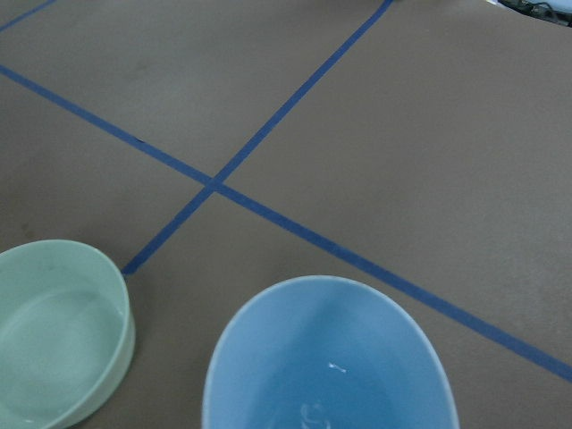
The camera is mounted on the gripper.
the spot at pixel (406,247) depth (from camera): 30.9 cm.
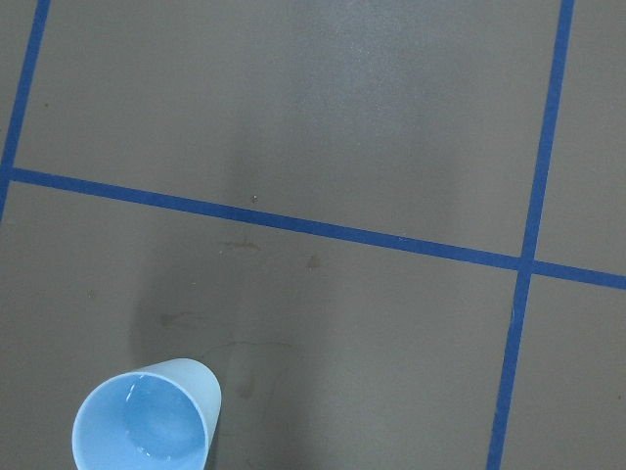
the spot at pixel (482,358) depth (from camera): 33.2 cm.
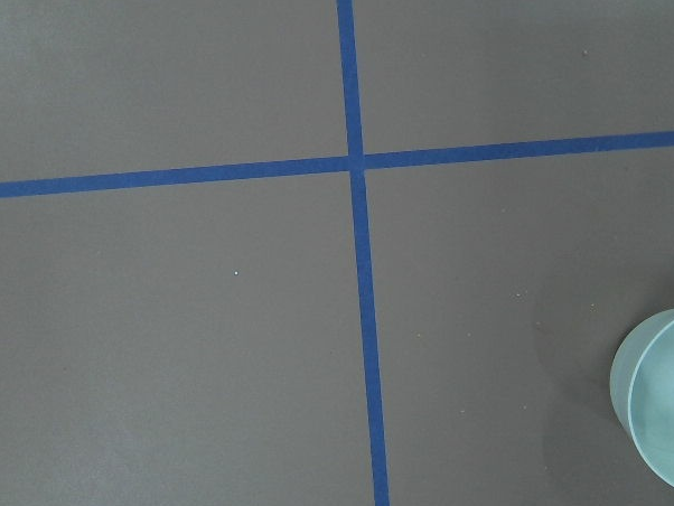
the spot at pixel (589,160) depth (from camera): 34.9 cm.
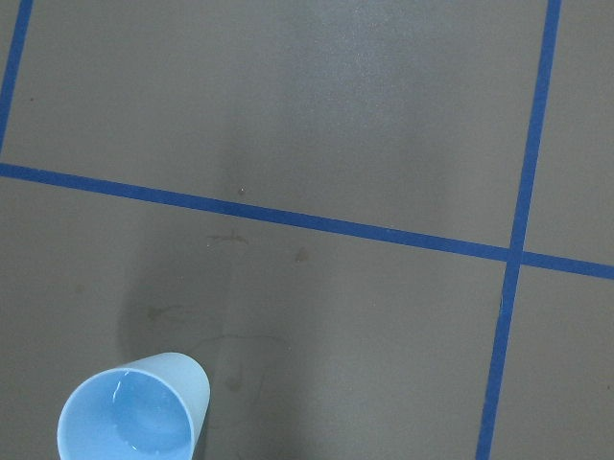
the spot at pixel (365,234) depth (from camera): 32.8 cm.
